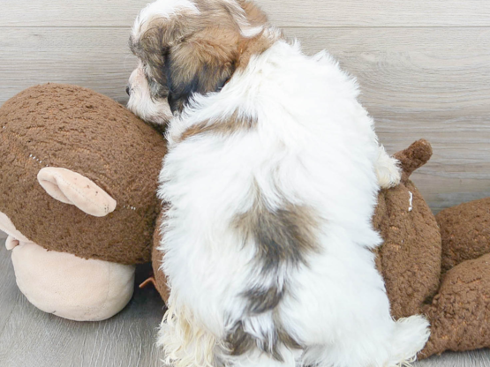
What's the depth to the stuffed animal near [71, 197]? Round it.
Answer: Around 55cm.
